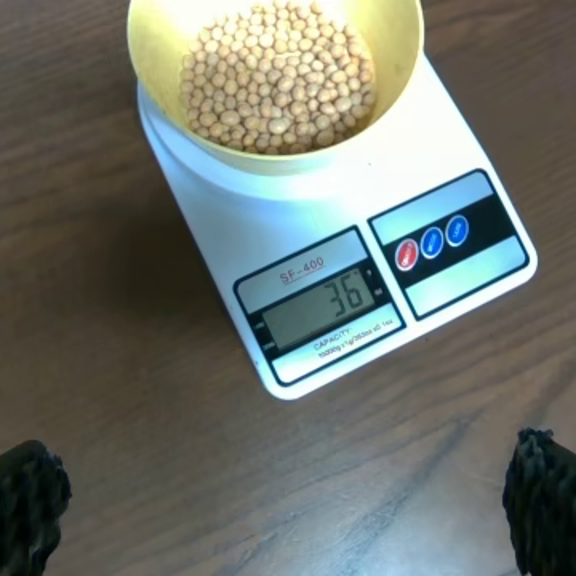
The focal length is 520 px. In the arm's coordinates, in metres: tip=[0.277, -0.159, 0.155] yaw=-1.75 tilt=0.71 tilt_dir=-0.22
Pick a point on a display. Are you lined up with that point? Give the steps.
Display: pixel (336, 298)
Spot straight below the gripper: (273, 443)
Gap right in the image ≈ 0.029 m
Gap up in the image ≈ 0.068 m
Image right, in the arm's axes = (cos(yaw), sin(yaw)) = (cos(-1.75), sin(-1.75)) = (-0.178, -0.984)
Image up, in the arm's axes = (-sin(yaw), cos(yaw)) = (0.984, -0.178)
Move = gap right × image right + gap up × image up = 0.029 × (-0.178, -0.984) + 0.068 × (0.984, -0.178) = (0.062, -0.041) m
Goal = tip + move = (0.277, -0.159) + (0.062, -0.041) = (0.339, -0.200) m
Distance to move = √(0.062² + (-0.041)²) = 0.074 m
Lined up (within 0.02 m)? 0.074 ≥ 0.02, so no
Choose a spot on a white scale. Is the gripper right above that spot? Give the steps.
White scale: pixel (354, 263)
Spot straight below the gripper: (273, 443)
Gap right in the image ≈ 0.037 m
Gap up in the image ≈ 0.085 m
Image right, in the arm's axes = (cos(yaw), sin(yaw)) = (cos(-1.75), sin(-1.75)) = (-0.178, -0.984)
Image up, in the arm's axes = (-sin(yaw), cos(yaw)) = (0.984, -0.178)
Move = gap right × image right + gap up × image up = 0.037 × (-0.178, -0.984) + 0.085 × (0.984, -0.178) = (0.077, -0.052) m
Goal = tip + move = (0.277, -0.159) + (0.077, -0.052) = (0.354, -0.211) m
Distance to move = √(0.077² + (-0.052)²) = 0.093 m
Lined up (within 0.02 m)? 0.093 ≥ 0.02, so no
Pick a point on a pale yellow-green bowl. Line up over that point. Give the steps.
Pale yellow-green bowl: pixel (397, 34)
Spot straight below the gripper: (273, 443)
Gap right in the image ≈ 0.049 m
Gap up in the image ≈ 0.172 m
Image right, in the arm's axes = (cos(yaw), sin(yaw)) = (cos(-1.75), sin(-1.75)) = (-0.178, -0.984)
Image up, in the arm's axes = (-sin(yaw), cos(yaw)) = (0.984, -0.178)
Move = gap right × image right + gap up × image up = 0.049 × (-0.178, -0.984) + 0.172 × (0.984, -0.178) = (0.161, -0.079) m
Goal = tip + move = (0.277, -0.159) + (0.161, -0.079) = (0.438, -0.238) m
Distance to move = √(0.161² + (-0.079)²) = 0.179 m
Lined up to begin with (within 0.02 m)? 0.179 ≥ 0.02, so no
